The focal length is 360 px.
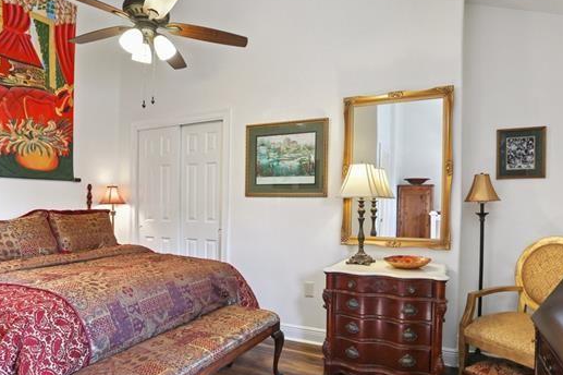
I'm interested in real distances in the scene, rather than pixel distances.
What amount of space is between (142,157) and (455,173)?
3.41 m

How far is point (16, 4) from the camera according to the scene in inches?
135

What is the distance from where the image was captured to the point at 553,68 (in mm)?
2552

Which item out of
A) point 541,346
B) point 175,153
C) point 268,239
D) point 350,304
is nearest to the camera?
point 541,346

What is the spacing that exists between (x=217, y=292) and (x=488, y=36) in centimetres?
287

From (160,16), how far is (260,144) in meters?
1.38

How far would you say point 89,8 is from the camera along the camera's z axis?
4.06 metres

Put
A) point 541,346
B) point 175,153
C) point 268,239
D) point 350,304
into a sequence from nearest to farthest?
point 541,346, point 350,304, point 268,239, point 175,153

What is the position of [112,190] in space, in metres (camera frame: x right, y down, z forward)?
(-1.91, 0.04, 4.22)

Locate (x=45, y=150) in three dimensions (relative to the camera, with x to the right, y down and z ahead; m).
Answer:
(-2.29, -0.35, 3.66)

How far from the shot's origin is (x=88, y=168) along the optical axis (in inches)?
162

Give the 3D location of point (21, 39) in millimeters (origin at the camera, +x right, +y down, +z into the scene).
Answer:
(-2354, -1336, 3462)

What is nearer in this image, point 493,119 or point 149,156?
point 493,119

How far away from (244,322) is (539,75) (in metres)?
2.78

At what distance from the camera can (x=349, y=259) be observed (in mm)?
2674

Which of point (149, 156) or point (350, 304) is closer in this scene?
point (350, 304)

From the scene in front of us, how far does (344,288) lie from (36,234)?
2.43 m

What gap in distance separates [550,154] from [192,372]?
2.82m

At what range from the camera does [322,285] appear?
10.1ft

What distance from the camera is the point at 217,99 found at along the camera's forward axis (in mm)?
3714

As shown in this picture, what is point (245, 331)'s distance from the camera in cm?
210

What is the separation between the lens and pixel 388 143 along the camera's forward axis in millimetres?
2849

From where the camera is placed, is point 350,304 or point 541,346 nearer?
point 541,346
